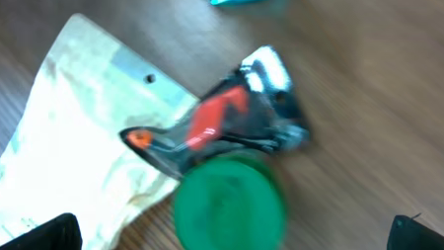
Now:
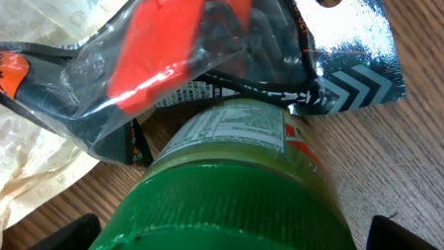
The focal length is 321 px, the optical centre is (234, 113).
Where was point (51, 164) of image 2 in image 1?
[152, 187]
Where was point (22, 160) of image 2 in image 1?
[139, 184]
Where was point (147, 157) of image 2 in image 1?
hidden
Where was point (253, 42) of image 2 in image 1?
[247, 120]
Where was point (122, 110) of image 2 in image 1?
[191, 147]
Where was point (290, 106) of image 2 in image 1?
[266, 147]
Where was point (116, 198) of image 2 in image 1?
hidden
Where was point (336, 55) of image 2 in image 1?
[284, 121]
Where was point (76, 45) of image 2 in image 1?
[166, 129]
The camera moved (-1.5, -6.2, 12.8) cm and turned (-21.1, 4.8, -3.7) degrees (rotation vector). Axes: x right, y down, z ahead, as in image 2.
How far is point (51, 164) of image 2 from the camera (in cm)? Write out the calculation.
Match in image 1: (152, 187)
Lens distortion: small
Without the rotation = (152, 187) rotated by (21.1, -4.8, 3.7) degrees = (123, 61)
Parallax in y = 61 - 164 = -103 px
Pixels from centre = 61 - 113 = -52 px
Depth = (focal length * move down - pixels from centre * move ahead) / parallax = (321 * (-6.2) - (-52) * 12.8) / (-103) = (-1990.2 - (-665.6)) / (-103) = -1324.6 / (-103) = 12.9 cm
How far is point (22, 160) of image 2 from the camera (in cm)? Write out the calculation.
Match in image 1: (139, 184)
Lens distortion: small
Without the rotation = (139, 184) rotated by (21.1, -4.8, 3.7) degrees = (109, 57)
Parallax in y = 57 - 160 = -103 px
Pixels from centre = 57 - 113 = -56 px
Depth = (focal length * move down - pixels from centre * move ahead) / parallax = (321 * (-6.2) - (-56) * 12.8) / (-103) = (-1990.2 - (-716.8)) / (-103) = -1273.4 / (-103) = 12.4 cm
